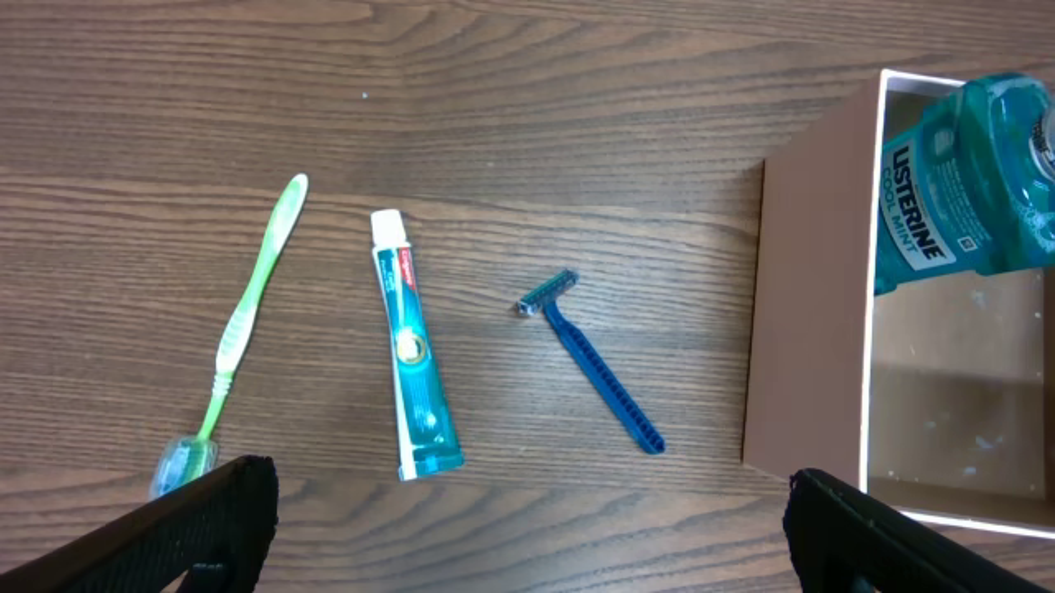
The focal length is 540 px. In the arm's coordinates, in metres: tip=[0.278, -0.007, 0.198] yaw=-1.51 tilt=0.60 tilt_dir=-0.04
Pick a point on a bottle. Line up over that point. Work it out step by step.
Bottle: at (968, 165)
Where the gripper would land: (502, 412)
Offset right in the image ≈ 0.175 m
Offset up in the image ≈ 0.102 m
Image right, in the arm's axes = (cos(yaw), sin(yaw)) = (cos(-1.51), sin(-1.51)) = (0.061, -0.998)
Image up, in the arm's axes = (-sin(yaw), cos(yaw)) = (0.998, 0.061)
Move = offset right * image right + offset up * image up = 0.175 * (0.061, -0.998) + 0.102 * (0.998, 0.061) = (0.112, -0.168) m
Target = tip + move = (0.278, -0.007) + (0.112, -0.168) = (0.390, -0.175) m
Length of the move = sqrt(0.112^2 + (-0.168)^2) = 0.202 m
Lined up to begin with (within 0.02 m)? 0.202 >= 0.02, so no
